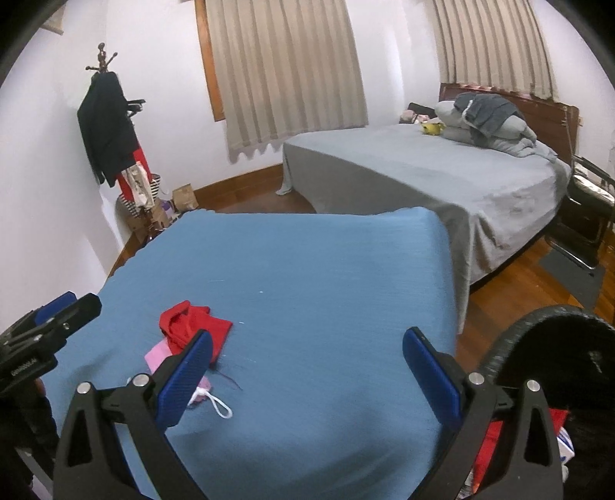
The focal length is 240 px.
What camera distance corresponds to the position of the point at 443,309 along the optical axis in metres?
0.224

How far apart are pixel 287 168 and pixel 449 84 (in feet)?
7.380

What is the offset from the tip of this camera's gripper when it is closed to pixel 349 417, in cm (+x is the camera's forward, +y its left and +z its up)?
(2.1, -3.1, -8.2)

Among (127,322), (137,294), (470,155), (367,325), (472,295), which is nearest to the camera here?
(367,325)

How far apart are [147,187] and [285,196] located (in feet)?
3.791

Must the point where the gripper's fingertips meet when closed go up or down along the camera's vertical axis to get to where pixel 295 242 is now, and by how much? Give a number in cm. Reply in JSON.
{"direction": "up", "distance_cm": 6.8}

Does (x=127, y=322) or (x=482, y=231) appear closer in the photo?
(x=127, y=322)

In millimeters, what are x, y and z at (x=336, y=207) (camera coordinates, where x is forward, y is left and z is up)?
(1303, -160, 311)

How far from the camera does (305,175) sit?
1.609m

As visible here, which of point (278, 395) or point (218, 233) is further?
point (218, 233)

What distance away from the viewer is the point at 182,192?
2.051 m

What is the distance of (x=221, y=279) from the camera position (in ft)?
1.051

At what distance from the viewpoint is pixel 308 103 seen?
206.1cm

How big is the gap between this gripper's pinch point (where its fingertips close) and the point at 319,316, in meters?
0.113

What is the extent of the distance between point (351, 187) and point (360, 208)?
10.8cm

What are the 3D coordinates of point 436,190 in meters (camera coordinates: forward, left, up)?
(0.616, -0.389, 0.218)

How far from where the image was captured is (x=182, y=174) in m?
2.063

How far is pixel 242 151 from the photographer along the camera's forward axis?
217.7 cm

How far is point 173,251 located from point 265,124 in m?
2.128

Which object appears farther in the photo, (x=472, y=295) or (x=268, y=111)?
(x=268, y=111)

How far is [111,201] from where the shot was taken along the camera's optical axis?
1.284m

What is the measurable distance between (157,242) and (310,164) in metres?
1.206

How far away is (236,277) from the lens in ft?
1.042

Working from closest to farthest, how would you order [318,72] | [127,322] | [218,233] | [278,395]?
[278,395]
[127,322]
[218,233]
[318,72]

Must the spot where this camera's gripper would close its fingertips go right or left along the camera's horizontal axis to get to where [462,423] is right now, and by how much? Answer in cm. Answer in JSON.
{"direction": "right", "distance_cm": 4.2}

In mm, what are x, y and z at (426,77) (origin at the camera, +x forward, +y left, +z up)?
(2061, -1539, 2395)

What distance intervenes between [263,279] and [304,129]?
238.8 centimetres
